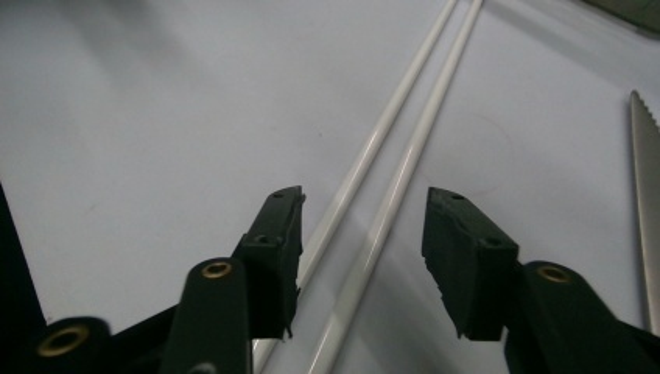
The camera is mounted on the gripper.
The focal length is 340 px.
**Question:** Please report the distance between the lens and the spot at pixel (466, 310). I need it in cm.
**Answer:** 7.1 cm

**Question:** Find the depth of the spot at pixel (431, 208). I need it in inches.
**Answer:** 3.5 in

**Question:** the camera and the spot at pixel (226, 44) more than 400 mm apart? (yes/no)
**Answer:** no

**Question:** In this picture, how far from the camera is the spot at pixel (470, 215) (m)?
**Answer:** 0.078 m

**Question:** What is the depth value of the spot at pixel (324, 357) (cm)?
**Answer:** 11.2 cm

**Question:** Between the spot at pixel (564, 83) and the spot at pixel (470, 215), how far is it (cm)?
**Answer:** 10.9 cm

